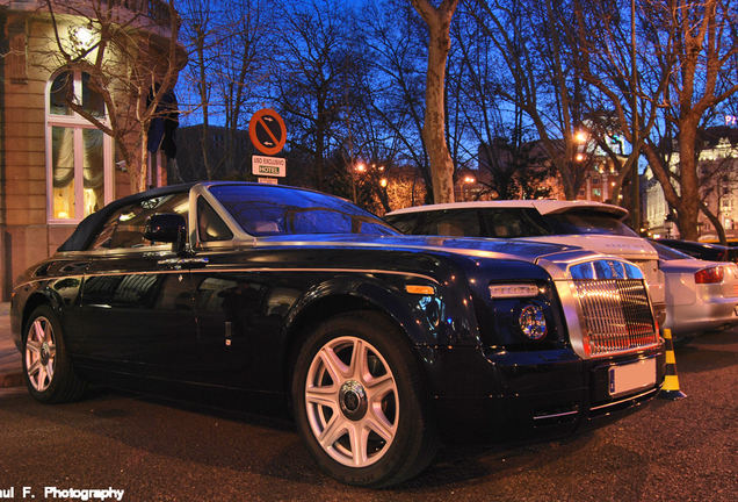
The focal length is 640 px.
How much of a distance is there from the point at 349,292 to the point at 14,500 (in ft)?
6.06

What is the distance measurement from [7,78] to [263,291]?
13.7 m

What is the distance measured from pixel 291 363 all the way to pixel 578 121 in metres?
22.5

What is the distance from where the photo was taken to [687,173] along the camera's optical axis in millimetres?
20500

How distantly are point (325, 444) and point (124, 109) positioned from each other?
43.9 ft

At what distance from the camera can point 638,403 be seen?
10.4 feet

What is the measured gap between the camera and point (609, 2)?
19203 mm

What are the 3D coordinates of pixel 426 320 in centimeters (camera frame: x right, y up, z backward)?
(25, -31, -281)

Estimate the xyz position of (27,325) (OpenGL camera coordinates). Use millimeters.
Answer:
(-2881, -631, -5359)

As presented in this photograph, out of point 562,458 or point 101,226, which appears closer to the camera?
point 562,458

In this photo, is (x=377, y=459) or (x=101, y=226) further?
(x=101, y=226)

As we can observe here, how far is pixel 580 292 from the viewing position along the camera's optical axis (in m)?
3.09

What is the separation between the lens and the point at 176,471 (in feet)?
10.9

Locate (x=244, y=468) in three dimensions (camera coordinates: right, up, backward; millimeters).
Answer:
(-654, -1141, -3334)

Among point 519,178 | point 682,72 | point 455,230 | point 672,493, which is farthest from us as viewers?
point 519,178

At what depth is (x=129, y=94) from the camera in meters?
12.3

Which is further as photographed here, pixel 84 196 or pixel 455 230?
pixel 84 196

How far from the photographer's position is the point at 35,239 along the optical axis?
1415cm

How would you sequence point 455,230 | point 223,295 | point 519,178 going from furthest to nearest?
point 519,178
point 455,230
point 223,295

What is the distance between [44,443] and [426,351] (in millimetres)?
2602

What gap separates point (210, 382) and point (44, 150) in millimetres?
12843

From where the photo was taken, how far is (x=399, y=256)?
3.03 meters

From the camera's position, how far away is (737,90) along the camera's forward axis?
17625mm
